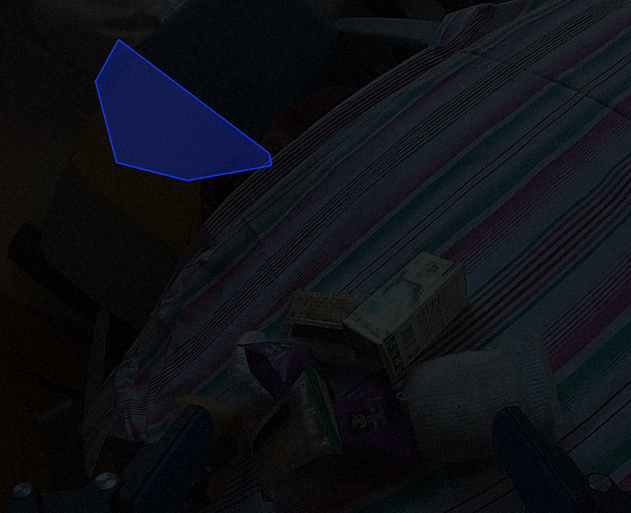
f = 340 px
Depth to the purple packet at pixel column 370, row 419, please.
16.9 cm
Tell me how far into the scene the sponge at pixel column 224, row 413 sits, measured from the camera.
24.5 cm
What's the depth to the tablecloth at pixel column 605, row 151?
17.0 cm
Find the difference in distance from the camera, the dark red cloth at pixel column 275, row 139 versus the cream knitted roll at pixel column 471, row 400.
42.2 cm
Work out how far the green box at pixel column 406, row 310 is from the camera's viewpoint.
17.0 cm
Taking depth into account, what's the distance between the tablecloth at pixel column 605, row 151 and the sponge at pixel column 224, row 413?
34.9 cm
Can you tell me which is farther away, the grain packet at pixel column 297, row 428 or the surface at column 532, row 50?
the surface at column 532, row 50
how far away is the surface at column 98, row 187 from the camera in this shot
85.9 cm
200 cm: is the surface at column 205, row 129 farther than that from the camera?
nope
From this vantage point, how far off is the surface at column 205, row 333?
38.4 cm
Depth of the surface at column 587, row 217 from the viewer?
16.4 cm
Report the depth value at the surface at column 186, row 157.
85.5 cm
